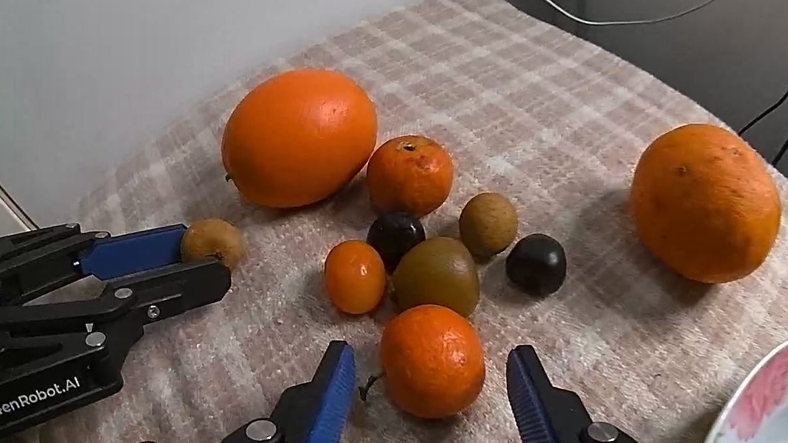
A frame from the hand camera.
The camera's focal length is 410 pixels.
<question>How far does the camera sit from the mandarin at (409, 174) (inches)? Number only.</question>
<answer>6</answer>
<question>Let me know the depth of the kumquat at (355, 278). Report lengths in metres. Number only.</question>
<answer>0.15</answer>
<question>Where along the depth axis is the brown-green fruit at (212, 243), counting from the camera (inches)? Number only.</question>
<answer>6</answer>
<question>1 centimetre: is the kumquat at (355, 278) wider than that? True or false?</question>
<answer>true</answer>
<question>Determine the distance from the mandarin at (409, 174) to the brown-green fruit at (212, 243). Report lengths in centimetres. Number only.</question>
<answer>9</answer>
